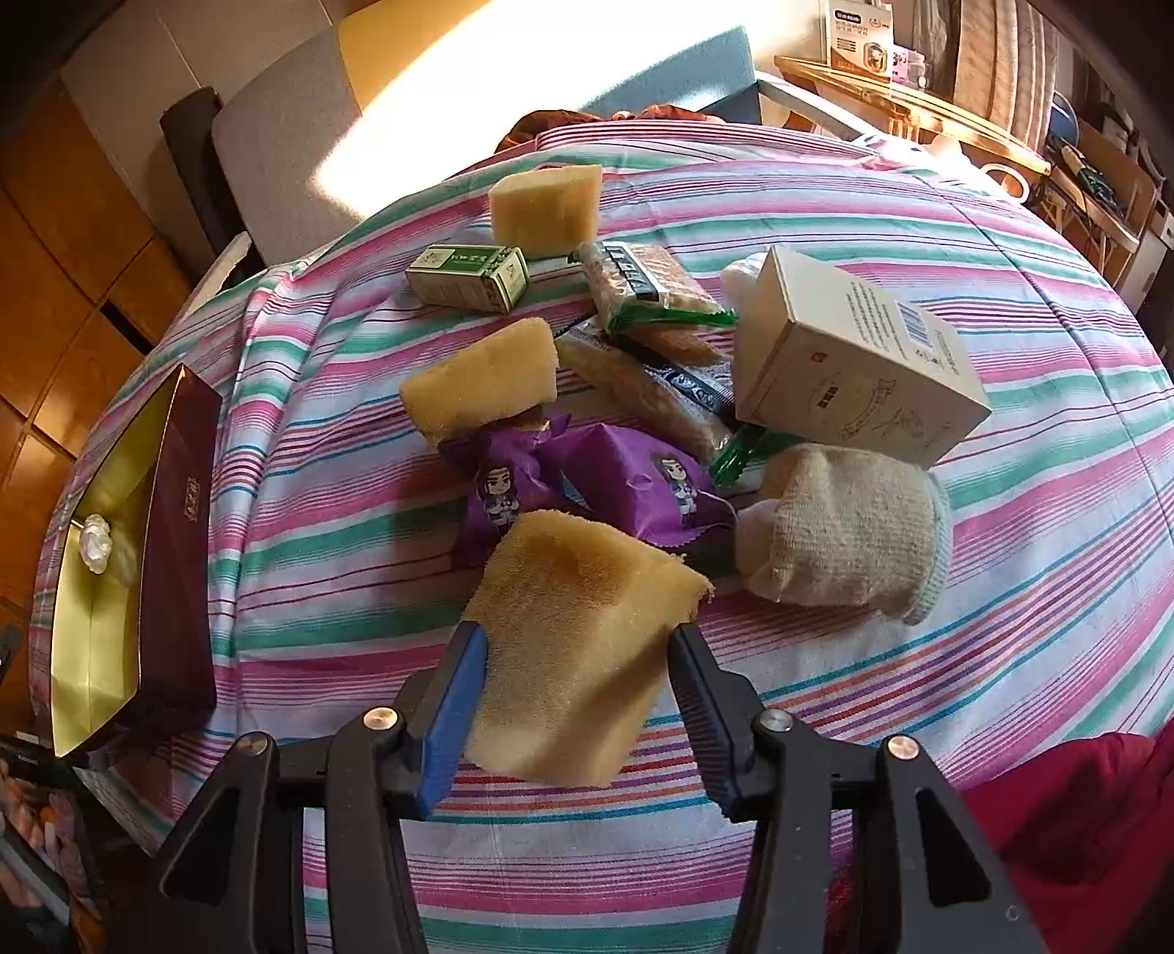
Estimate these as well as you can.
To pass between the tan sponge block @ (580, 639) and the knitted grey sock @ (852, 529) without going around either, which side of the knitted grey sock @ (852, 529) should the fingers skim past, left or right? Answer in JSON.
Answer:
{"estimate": "left"}
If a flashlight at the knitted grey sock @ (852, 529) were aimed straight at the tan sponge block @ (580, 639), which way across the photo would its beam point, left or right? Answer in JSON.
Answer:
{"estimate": "left"}
